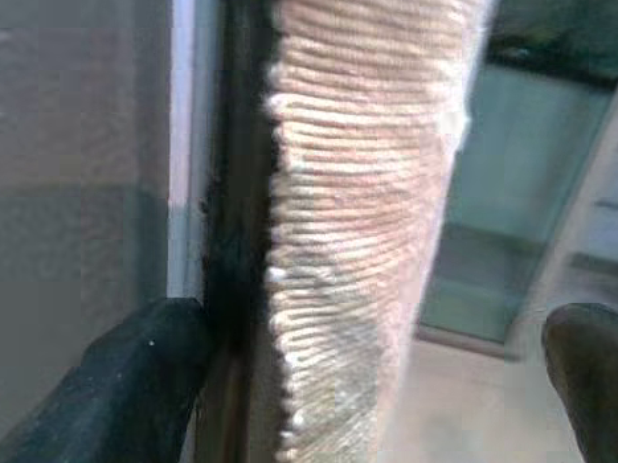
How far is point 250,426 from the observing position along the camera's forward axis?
94 mm

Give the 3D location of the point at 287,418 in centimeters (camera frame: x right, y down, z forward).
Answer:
(-0.3, 3.1, 8.7)

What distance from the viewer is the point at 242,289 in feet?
0.278

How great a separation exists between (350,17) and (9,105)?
0.187ft

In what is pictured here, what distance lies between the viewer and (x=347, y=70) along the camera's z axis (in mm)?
72

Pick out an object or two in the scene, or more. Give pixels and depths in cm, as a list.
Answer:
- cloth (363, 208): 8.1 cm

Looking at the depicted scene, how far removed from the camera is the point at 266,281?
0.081 meters

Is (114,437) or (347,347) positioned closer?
(114,437)

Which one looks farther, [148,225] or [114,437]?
[148,225]

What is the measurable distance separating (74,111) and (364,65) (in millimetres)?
50

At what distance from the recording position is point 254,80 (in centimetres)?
7.2

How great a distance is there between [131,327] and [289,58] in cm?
4.4

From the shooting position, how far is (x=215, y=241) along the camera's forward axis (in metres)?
0.086

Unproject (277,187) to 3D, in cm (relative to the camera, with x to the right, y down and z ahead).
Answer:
(-0.4, -0.6, 7.5)

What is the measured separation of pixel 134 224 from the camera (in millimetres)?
101

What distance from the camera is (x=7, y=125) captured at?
0.096 m

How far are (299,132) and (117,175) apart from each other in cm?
4.2
